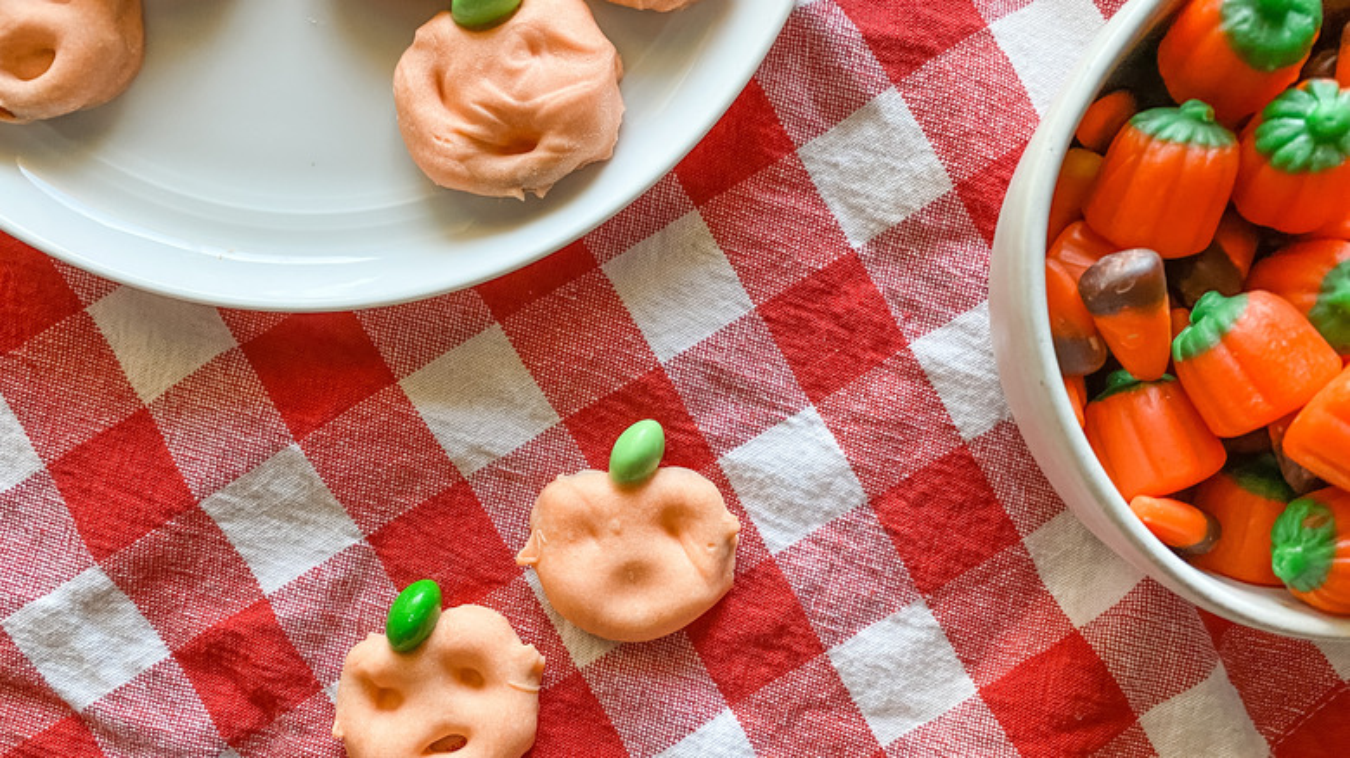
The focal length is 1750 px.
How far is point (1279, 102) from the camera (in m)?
0.312
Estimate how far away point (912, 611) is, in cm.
36.4
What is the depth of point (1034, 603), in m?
0.364
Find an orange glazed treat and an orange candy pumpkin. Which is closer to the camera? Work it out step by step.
Orange glazed treat: at (632, 542), depth ~ 35.6 cm
Orange candy pumpkin: at (1250, 360), depth ~ 30.8 cm
Depths: 30.8 < 35.6
Closer: orange candy pumpkin
